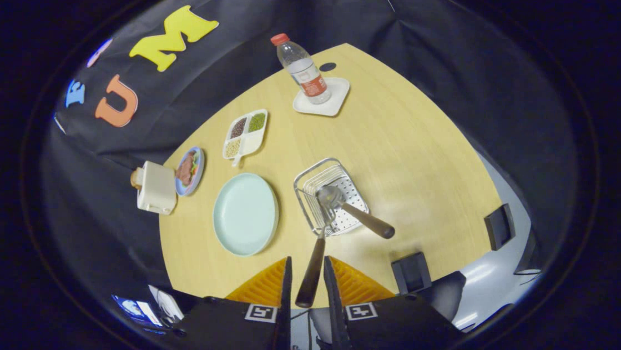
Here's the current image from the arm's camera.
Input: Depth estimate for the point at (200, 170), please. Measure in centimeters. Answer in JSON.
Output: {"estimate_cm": 51.0}
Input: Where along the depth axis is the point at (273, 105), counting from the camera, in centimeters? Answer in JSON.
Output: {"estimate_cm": 48.9}
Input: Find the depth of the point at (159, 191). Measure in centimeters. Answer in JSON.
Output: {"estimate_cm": 48.6}
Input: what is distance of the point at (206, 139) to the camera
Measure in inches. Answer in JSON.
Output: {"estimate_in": 23.7}
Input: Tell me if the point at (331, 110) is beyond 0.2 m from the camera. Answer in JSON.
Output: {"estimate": true}
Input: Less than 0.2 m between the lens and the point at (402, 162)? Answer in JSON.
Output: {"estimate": false}
